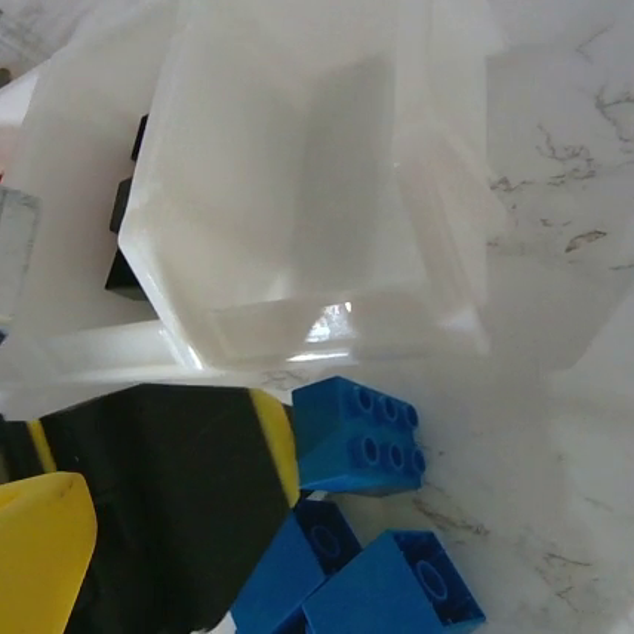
In this view, are the fingertips located to the left of the blue lego seen at (314, 541)? Return a boolean.
false
With a reach of 7 cm from the fingertips, would the gripper be unable to touch the blue plastic brick seen at (354, 433) without moving the arm? Return a boolean.
true
vertically in the picture, does the blue plastic brick seen at (354, 433) go down or up to reach the blue lego seen at (314, 541)?
down
Determine whether a 5 cm forward translation of the gripper moves the fingertips beyond the point level with the blue lego seen at (314, 541). Return a boolean.
false
